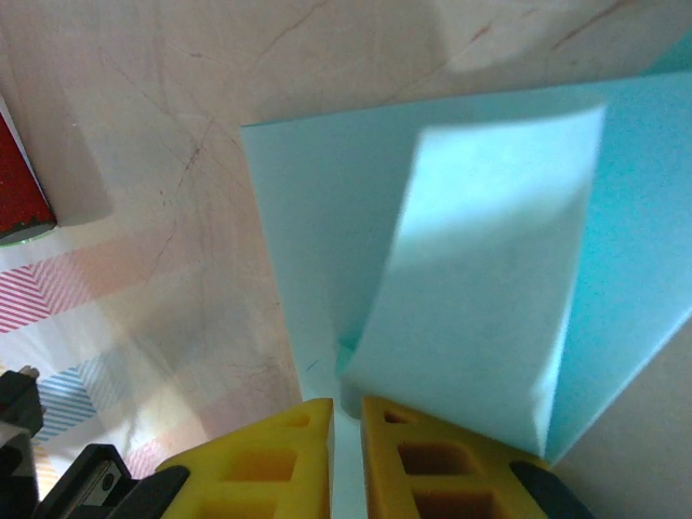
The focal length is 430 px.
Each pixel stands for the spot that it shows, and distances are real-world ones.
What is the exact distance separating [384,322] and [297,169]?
3.3cm

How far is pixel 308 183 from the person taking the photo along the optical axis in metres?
0.080

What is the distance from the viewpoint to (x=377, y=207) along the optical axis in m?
0.068

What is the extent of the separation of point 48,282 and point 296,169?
51.1 cm

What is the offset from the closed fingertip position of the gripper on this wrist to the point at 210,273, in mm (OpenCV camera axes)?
(-42, -31, 38)

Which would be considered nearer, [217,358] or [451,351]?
[451,351]

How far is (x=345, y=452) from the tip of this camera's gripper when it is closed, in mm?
13

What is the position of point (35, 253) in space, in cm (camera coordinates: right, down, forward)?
(-33.3, -0.8, 45.8)

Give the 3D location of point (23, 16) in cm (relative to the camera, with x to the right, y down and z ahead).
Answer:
(-13.5, -10.4, 18.0)

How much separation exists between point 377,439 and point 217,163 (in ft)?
0.238

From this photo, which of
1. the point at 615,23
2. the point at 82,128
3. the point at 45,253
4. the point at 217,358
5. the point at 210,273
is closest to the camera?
the point at 615,23

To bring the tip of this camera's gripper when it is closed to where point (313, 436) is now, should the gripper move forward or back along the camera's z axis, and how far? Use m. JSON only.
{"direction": "back", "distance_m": 0.020}

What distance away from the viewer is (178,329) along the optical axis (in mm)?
175

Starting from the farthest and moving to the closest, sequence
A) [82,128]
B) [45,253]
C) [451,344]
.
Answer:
1. [45,253]
2. [82,128]
3. [451,344]

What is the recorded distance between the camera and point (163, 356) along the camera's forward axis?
0.683ft

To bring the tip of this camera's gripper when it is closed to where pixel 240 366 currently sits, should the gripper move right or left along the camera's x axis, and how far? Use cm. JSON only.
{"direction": "left", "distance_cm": 3.5}

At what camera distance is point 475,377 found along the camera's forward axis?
0.214 feet

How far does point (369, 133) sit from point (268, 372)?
8.4 centimetres

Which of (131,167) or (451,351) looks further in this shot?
(131,167)

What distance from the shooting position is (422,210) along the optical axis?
6.2 cm

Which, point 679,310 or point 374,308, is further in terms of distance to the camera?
point 374,308

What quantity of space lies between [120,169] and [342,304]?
0.118 m

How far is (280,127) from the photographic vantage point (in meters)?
0.081

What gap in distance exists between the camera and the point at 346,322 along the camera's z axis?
0.086 metres

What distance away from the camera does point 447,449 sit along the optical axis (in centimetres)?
7.0

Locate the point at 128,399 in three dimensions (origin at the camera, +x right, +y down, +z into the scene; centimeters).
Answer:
(-17.3, 11.3, 34.2)

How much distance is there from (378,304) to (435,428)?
0.024 metres
